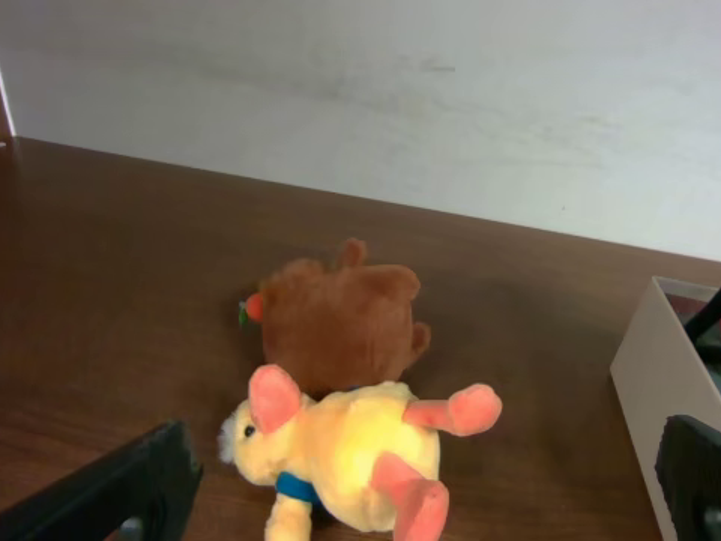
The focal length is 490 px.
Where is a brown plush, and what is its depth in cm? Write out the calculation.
Position in the image: (343, 337)
Edges: (264, 352), (417, 292)
Size in the image = √((417 - 264)² + (352 - 292)²) = 164 px
True size ≈ 10.2 cm
Distance = focal length × true size / size in the image = 490 × 10.2 / 164 = 30.5 cm
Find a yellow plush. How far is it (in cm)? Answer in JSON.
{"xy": [346, 450], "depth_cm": 21.9}
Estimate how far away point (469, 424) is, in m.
0.213
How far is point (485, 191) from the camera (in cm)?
61.3
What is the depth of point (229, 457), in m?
0.261
